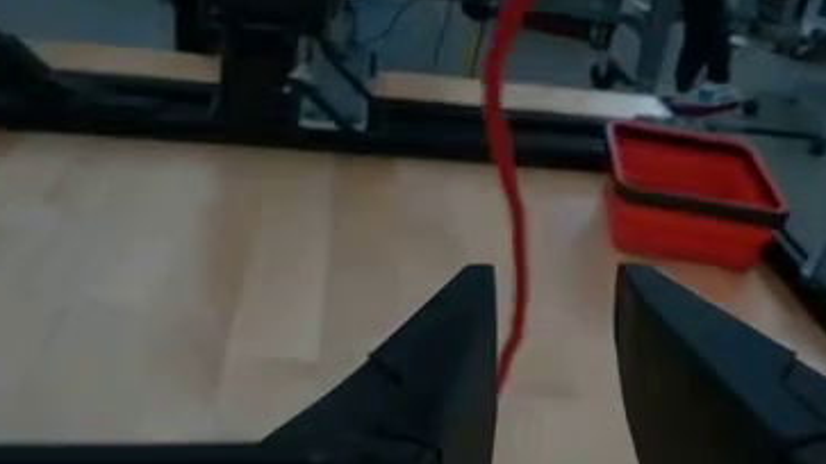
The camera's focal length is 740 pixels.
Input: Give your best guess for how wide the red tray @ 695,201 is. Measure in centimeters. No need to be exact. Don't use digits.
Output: Eleven centimetres
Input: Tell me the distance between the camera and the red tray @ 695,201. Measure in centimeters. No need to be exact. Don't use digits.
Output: Forty-six centimetres
